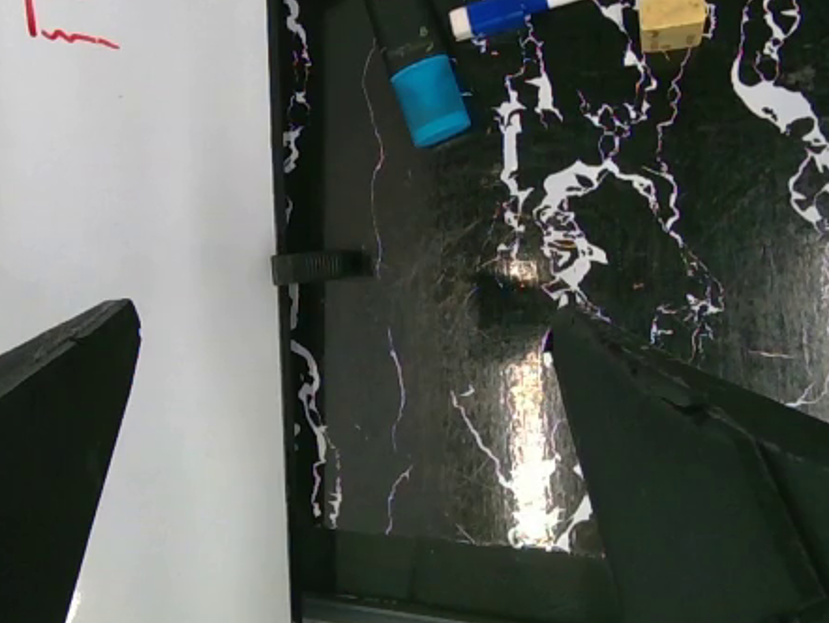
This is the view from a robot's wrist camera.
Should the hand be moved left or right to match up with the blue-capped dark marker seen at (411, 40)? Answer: right
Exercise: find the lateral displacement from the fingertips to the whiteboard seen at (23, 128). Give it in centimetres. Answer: left 12.2
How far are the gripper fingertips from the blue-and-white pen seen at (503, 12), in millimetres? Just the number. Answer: 199
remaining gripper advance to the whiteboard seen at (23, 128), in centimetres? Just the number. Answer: 11.7
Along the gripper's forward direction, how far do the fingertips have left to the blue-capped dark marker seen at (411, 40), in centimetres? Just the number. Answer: 18.0
